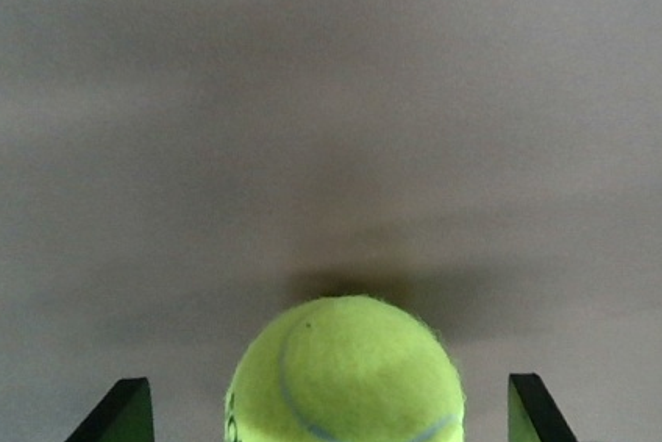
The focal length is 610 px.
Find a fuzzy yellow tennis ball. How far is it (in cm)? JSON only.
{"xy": [344, 402], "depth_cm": 15.1}
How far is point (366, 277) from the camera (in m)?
0.193
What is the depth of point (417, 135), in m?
0.174
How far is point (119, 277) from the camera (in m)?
0.190
